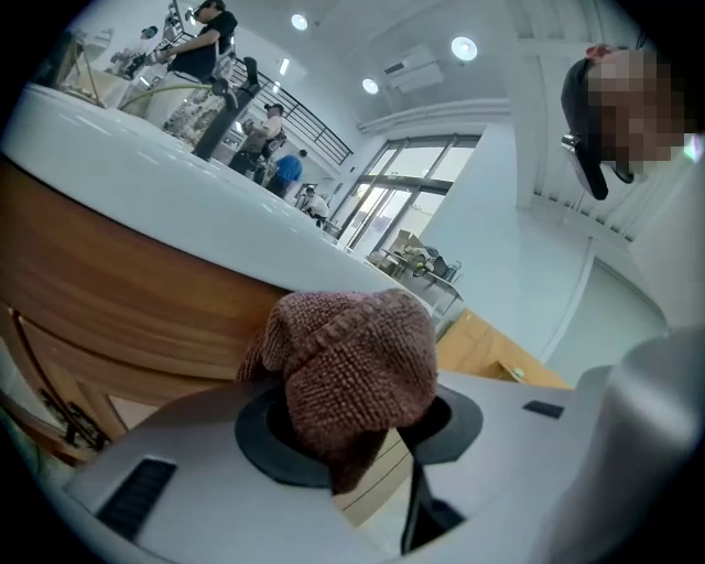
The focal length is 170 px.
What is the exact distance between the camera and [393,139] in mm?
4527

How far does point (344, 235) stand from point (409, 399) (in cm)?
452.4

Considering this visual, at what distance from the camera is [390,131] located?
4235 millimetres

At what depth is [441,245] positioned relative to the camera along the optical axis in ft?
7.598

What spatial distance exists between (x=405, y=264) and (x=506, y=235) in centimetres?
144.6

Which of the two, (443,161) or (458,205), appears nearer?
(458,205)

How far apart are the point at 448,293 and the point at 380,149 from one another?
218.35 inches

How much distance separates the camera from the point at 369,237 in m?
3.843

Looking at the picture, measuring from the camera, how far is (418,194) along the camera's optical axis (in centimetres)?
332.5

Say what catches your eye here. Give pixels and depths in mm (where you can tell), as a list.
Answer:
- cabinet [121,296]
- bunched brown cloth [353,354]: 58 mm
- sink [166,188]

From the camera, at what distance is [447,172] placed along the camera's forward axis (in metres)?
2.942

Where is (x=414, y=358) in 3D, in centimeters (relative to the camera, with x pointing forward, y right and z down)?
(6.0, 2.4, 3.1)

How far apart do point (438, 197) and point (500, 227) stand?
5.066ft

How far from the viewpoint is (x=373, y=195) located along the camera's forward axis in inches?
165.27

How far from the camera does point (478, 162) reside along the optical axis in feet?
7.280

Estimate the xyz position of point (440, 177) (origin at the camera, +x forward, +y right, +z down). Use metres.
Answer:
(3.034, 1.866, -2.218)

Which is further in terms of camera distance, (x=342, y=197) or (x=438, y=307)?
(x=342, y=197)

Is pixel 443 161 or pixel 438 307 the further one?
pixel 443 161
